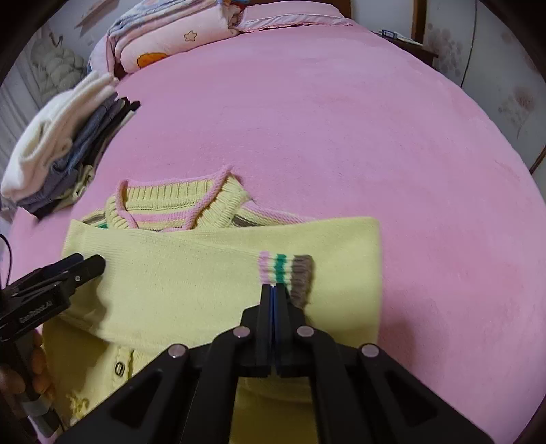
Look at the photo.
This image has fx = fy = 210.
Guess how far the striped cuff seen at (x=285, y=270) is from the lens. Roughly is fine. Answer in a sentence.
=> That's 0.12 metres.
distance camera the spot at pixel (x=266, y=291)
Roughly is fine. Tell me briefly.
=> About 0.11 metres.
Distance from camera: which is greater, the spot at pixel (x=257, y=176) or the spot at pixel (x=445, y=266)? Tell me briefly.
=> the spot at pixel (x=257, y=176)
